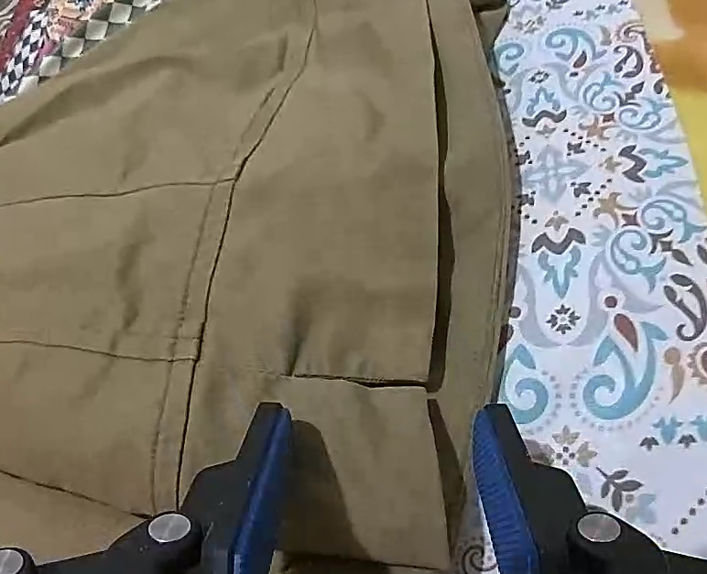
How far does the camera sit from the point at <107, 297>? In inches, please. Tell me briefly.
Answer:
In camera coordinates, the point at <107, 297> has a depth of 5.6 inches.
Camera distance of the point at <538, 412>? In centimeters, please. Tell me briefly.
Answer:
In this image, the depth of the point at <538, 412> is roughly 13.5 centimeters.
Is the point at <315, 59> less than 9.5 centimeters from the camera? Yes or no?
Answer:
no
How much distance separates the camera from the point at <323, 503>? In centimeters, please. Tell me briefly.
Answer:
From where the picture was taken, the point at <323, 503> is about 11.4 centimeters away.
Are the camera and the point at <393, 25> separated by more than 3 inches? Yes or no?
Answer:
yes
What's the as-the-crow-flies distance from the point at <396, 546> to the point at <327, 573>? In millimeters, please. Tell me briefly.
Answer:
The point at <327, 573> lies at a distance from the point at <396, 546> of about 16 millimeters.
